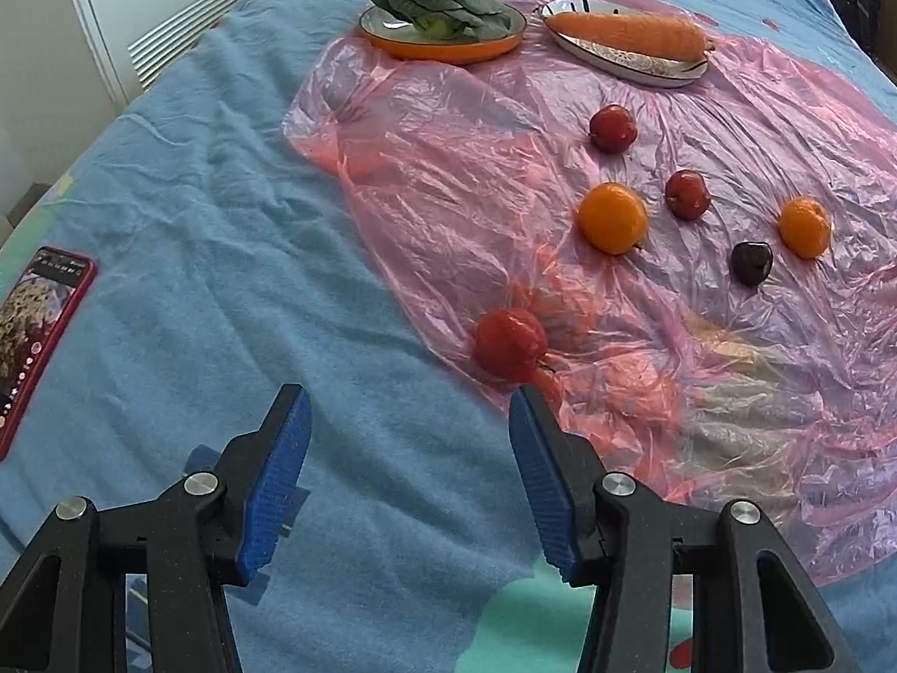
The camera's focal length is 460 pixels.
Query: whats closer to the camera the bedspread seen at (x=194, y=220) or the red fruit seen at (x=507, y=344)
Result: the red fruit
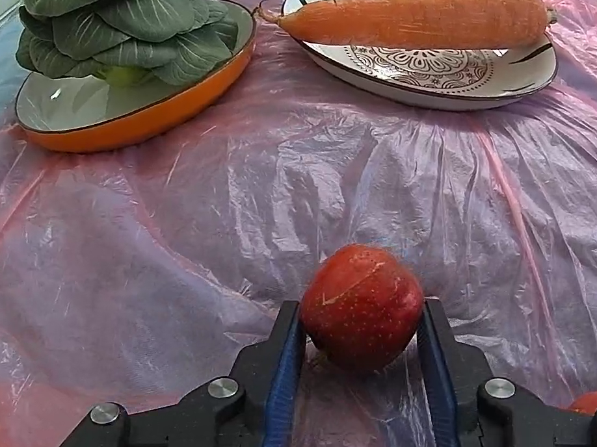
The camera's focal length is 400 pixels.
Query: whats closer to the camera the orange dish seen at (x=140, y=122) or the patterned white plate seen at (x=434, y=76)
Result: the orange dish
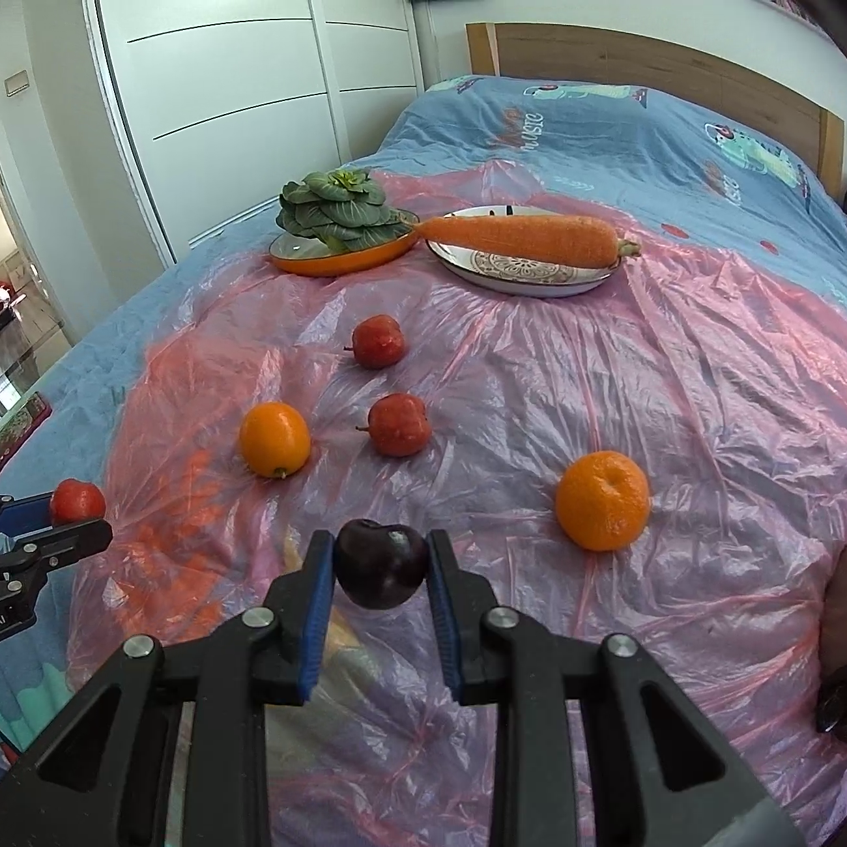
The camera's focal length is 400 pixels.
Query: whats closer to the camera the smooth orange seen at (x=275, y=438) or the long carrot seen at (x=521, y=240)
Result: the smooth orange
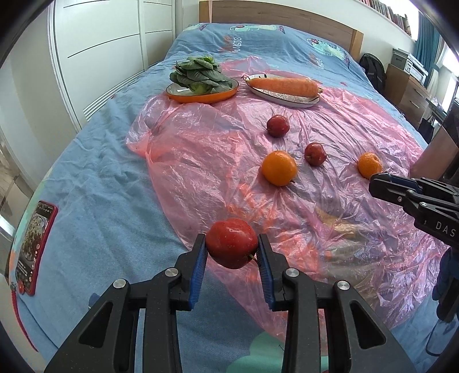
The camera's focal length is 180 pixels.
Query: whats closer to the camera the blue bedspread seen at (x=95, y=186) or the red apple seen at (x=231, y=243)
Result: the red apple
